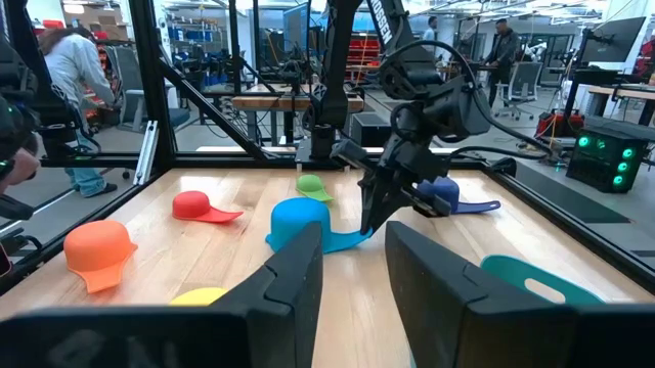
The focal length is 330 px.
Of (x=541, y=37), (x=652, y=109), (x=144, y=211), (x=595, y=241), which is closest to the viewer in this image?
(x=595, y=241)

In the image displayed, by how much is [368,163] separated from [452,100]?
12.9 cm

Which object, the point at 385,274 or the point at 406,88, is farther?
the point at 406,88

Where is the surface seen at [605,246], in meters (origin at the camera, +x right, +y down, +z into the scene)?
(0.361, 0.085, 0.425)

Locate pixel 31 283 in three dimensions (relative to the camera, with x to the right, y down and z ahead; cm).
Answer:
(-32.9, 11.4, 36.6)

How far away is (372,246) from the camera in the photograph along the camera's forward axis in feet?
1.486

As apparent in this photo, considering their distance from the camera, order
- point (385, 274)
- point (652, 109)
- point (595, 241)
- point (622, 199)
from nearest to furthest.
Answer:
point (385, 274) → point (595, 241) → point (622, 199) → point (652, 109)

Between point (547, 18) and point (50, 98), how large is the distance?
553.0 centimetres

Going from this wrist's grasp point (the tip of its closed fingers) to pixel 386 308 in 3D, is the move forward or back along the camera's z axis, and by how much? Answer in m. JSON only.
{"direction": "forward", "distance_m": 0.233}

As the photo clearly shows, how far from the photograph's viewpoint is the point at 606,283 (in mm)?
378

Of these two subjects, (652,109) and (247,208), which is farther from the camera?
(652,109)

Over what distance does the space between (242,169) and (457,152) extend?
51.3 centimetres

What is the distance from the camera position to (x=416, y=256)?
0.079 meters

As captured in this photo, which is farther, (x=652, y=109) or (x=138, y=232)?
(x=652, y=109)

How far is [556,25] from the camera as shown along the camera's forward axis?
441.9 cm

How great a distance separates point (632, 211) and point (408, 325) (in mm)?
3389

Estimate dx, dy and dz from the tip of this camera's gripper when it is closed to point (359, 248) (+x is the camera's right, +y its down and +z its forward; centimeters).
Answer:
(3.4, 7.2, 33.8)

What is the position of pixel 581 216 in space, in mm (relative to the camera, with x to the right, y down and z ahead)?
(1896, 259, 2442)

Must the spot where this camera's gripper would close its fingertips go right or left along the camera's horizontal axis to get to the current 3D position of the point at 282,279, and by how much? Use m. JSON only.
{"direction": "left", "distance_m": 0.019}

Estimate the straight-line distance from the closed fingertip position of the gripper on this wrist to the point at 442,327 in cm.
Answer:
4.6

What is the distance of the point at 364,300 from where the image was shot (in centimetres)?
35.3

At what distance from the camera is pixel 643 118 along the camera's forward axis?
3172mm

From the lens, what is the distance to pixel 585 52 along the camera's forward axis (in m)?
3.301

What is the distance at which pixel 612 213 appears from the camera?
2.484 metres

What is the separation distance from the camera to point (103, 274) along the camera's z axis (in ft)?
1.221

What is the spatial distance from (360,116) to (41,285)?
2.744 meters

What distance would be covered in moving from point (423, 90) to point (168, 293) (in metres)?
0.396
